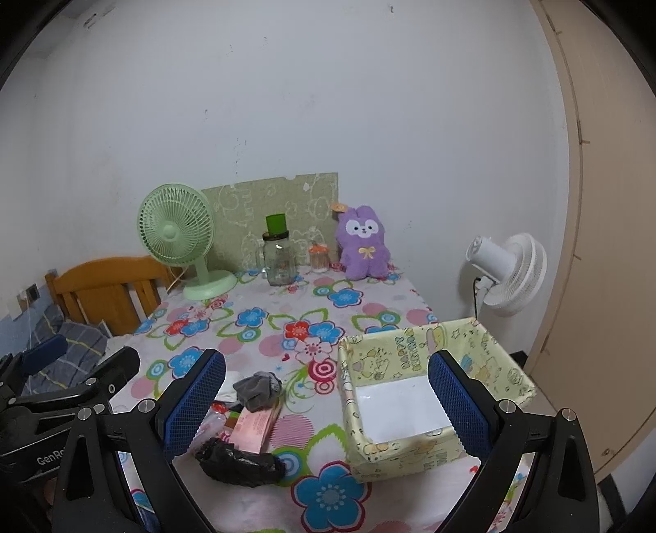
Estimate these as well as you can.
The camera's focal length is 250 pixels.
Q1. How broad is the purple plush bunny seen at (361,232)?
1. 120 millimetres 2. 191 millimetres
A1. 1.

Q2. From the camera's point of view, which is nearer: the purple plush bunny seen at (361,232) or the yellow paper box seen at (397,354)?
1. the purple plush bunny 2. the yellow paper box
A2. 2.

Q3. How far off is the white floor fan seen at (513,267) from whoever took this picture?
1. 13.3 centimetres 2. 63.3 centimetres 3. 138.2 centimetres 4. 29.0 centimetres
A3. 2.

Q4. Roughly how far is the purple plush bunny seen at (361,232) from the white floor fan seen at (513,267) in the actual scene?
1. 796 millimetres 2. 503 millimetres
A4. 2.

